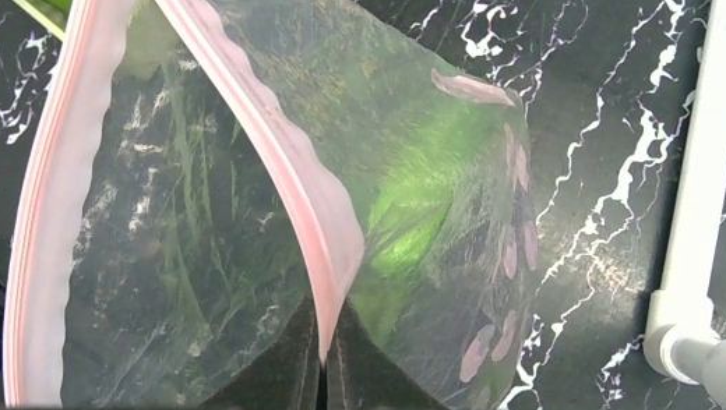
Q: distance from camera to the spot at pixel column 669, row 103? Spell it out.
A: Forty-one centimetres.
Q: From the camera, how far is the spot at pixel column 654, row 130? Spell it out.
A: Forty centimetres.
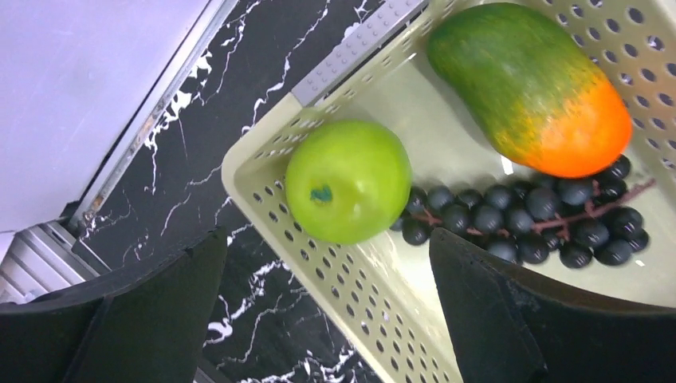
Q: distance from camera to the spot at pixel column 75, row 277? Spell it out.
A: Thirty-five centimetres.
Q: From the camera, how far is the spot at pixel column 371, row 268? Spell it out.
A: Twenty-seven centimetres.
